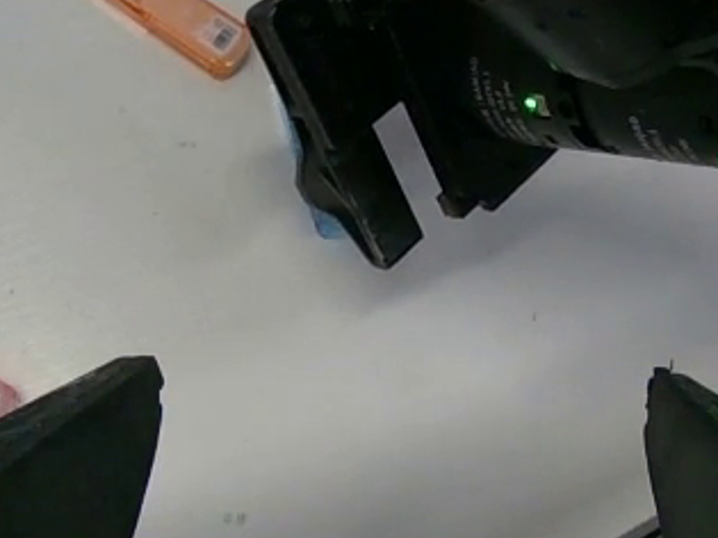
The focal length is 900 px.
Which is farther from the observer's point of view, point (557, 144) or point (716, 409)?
point (557, 144)

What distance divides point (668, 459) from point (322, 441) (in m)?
0.27

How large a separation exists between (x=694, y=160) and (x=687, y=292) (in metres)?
0.23

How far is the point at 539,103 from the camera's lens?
25.6cm

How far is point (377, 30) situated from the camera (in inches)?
10.89

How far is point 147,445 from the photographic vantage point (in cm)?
14.9

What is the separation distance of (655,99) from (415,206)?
0.663 feet

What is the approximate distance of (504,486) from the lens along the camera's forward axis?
39.9 centimetres

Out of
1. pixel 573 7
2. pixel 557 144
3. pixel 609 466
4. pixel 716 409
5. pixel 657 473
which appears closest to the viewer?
pixel 716 409

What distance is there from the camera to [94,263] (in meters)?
0.38

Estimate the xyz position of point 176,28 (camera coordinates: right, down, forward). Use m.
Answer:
(-0.078, -0.104, 0.397)

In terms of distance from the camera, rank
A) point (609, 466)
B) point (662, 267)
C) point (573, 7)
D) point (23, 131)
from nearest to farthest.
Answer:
point (573, 7) → point (23, 131) → point (609, 466) → point (662, 267)

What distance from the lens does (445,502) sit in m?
0.39

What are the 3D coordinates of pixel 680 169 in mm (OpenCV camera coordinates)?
(172, -53, 465)

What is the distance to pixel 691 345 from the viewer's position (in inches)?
17.41

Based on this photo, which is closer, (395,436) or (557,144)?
(557,144)

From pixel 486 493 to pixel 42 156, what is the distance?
23.8 cm

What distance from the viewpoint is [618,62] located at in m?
0.19

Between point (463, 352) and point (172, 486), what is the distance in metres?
0.14

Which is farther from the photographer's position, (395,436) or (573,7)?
(395,436)

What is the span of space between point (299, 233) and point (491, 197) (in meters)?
0.12

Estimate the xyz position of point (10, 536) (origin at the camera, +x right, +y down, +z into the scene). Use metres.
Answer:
(-0.039, 0.030, 0.103)

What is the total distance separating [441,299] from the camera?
0.41m
